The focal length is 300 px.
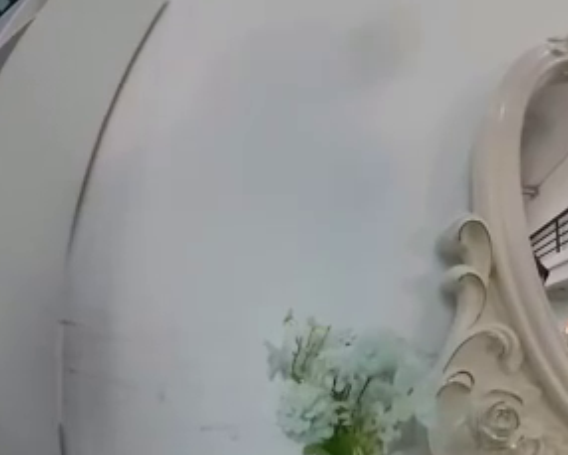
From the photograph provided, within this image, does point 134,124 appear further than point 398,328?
Yes

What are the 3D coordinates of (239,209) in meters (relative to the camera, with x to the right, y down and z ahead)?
(-0.067, -0.027, 0.478)

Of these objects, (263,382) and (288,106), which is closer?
(263,382)

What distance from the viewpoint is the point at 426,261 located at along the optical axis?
36.2 centimetres

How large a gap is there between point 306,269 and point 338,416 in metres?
0.24

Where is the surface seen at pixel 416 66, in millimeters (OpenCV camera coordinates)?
(204, -288, 489)

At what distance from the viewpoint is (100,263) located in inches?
21.35

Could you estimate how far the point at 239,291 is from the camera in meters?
0.43

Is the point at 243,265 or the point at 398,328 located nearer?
the point at 398,328

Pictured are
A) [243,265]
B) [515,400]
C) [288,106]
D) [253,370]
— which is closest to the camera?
[515,400]

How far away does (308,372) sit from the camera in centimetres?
20.8

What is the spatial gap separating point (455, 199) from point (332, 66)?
1.057 feet

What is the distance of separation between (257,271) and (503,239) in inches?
12.61

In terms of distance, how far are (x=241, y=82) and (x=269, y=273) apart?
1.224 ft

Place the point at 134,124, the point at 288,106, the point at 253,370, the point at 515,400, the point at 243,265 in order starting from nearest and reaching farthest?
the point at 515,400 < the point at 253,370 < the point at 243,265 < the point at 288,106 < the point at 134,124

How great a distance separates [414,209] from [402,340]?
21.6 cm

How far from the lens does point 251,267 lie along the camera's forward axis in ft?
1.43

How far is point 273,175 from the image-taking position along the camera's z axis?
48.2cm

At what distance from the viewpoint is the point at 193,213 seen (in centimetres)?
50.5

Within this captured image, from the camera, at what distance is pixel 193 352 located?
418 millimetres

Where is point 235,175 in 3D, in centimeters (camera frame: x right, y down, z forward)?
(-7.6, -8.2, 50.5)

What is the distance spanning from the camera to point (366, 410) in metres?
0.18

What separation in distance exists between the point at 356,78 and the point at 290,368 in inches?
18.84
